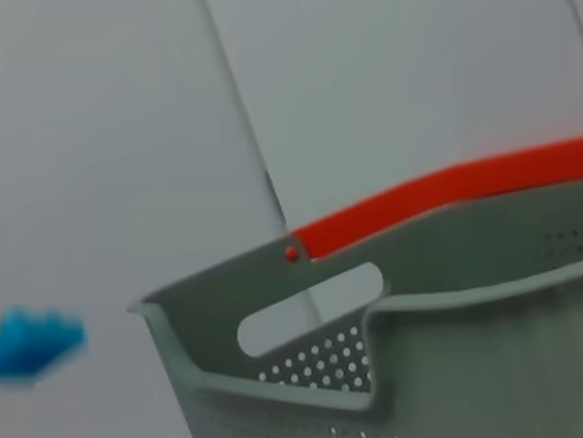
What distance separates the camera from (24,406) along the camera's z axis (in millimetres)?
826

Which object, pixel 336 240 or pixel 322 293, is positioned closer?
pixel 336 240

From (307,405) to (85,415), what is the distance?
1.575ft

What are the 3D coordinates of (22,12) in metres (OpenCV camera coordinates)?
(-0.224, -0.172, 0.840)

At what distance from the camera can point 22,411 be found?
825 millimetres

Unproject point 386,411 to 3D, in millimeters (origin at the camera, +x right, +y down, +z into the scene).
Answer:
(34, 68, 367)

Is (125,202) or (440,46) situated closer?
(440,46)

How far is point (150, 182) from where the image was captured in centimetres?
88.2

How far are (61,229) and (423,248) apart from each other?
1.060ft

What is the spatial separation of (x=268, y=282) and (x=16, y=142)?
0.302 m

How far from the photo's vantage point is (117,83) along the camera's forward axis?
2.864 feet

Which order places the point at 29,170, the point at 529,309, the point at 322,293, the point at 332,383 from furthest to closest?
1. the point at 322,293
2. the point at 29,170
3. the point at 332,383
4. the point at 529,309

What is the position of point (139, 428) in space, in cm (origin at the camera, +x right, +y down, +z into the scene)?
(-12.8, 17.6, 86.5)

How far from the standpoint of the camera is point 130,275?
2.853ft

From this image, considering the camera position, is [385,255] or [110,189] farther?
[110,189]

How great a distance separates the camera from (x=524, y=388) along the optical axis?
313 millimetres

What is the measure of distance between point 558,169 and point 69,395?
1.463ft

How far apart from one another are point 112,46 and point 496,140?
363 mm

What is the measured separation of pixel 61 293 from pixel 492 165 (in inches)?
15.02

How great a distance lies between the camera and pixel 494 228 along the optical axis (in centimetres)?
66.6

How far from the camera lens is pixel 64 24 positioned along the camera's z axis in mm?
856

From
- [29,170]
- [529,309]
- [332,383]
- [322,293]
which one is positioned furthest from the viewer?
[322,293]

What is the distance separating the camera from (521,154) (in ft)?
2.085
